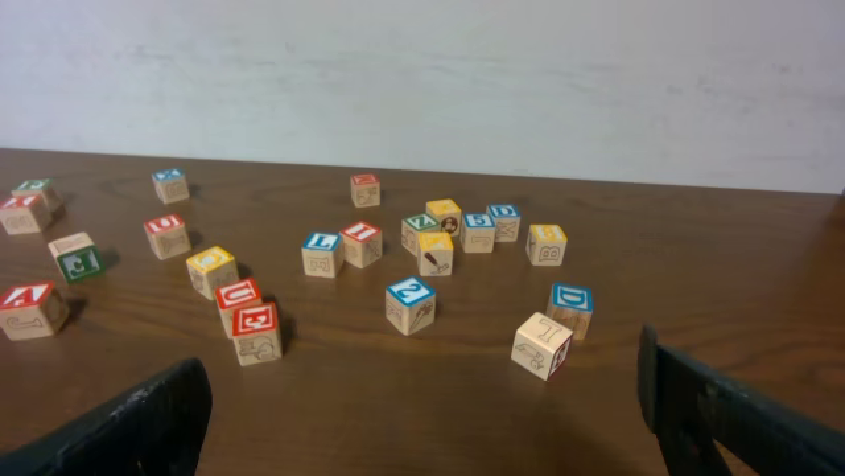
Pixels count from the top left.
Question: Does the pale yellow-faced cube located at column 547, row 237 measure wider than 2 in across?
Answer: nope

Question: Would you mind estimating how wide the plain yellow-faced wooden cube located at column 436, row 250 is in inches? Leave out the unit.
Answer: 1.2

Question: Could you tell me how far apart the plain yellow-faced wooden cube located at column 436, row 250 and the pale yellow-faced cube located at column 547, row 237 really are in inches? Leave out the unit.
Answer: 4.4

